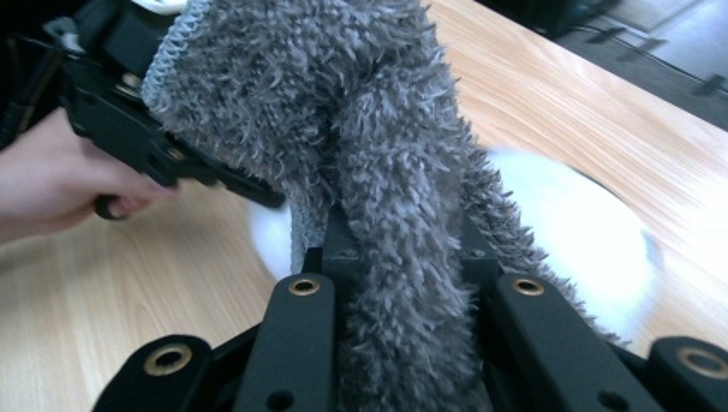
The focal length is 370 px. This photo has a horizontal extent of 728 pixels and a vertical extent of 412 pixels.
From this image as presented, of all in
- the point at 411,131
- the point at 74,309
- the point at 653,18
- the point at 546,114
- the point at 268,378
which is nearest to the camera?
the point at 268,378

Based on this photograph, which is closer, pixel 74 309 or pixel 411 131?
pixel 411 131

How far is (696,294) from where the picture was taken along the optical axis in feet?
0.804

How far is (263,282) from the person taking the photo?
277 millimetres

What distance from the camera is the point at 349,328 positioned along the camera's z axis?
0.075 meters

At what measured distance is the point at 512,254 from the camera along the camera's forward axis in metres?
0.098

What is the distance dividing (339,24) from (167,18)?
0.548ft

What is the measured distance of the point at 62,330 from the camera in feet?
0.885

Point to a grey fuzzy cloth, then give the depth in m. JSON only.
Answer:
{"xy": [387, 172], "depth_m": 0.078}

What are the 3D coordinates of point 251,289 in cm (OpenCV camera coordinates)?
(-8.2, 6.2, 27.4)

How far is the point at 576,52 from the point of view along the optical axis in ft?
4.525

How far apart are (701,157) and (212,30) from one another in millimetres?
383

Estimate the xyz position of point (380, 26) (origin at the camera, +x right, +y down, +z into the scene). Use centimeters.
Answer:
(0.4, -3.8, 7.8)

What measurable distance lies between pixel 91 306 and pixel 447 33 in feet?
1.434

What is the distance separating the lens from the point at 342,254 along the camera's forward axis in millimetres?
77

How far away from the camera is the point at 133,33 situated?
0.186 meters

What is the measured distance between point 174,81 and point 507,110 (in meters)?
0.327

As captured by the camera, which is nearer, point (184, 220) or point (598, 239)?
point (598, 239)
